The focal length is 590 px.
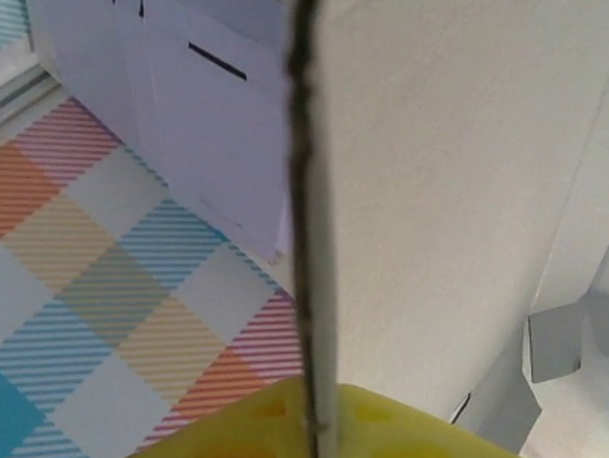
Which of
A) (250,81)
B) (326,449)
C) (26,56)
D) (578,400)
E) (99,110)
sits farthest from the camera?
(26,56)

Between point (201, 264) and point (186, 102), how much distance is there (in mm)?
283

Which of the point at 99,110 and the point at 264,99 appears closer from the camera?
the point at 264,99

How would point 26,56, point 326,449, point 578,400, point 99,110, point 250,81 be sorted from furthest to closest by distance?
point 26,56, point 99,110, point 578,400, point 250,81, point 326,449

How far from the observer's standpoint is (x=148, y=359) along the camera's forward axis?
0.65m

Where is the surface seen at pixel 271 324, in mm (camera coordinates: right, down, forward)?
(-38, 111, 701)

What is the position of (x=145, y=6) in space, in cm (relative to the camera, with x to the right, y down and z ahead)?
(-10.9, -15.3, 39.7)

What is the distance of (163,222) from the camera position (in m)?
0.70

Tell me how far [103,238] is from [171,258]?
3.11 inches

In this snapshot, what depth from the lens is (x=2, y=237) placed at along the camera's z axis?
25.45 inches

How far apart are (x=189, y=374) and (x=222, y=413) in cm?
60.2

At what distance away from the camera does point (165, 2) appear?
0.38m

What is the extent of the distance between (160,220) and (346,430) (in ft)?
2.14

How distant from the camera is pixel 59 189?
0.68 metres

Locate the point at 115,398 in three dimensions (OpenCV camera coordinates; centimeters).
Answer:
(-19.7, 17.7, 62.8)

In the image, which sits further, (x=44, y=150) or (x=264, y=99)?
(x=44, y=150)

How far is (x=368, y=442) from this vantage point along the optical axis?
0.07 meters

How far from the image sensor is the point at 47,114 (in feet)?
2.31

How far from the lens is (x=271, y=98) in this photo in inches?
15.29

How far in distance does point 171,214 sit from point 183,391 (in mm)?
204

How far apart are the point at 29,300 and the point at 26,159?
16.5 cm

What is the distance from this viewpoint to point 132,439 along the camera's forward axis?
619mm

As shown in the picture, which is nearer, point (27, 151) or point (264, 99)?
point (264, 99)
